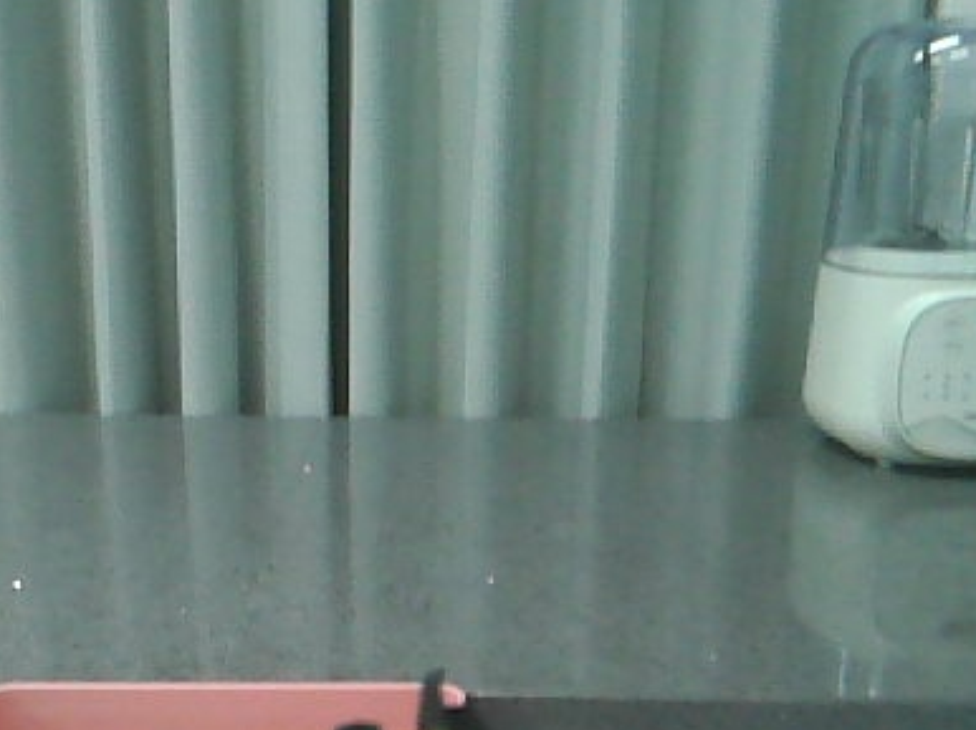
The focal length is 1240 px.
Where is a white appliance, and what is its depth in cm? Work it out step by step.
Position in the image: (949, 349)
Endpoints: (944, 461), (966, 25)
Apparent size = sqrt((966 - 944)^2 + (461 - 25)^2) = 437 px
Actual size: about 34.1 cm
Distance from the camera = focal length * actual size / apparent size = 1240 * 34.1 / 437 = 96.8 cm
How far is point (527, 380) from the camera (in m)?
1.258
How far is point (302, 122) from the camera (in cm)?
116.3
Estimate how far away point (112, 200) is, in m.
1.191
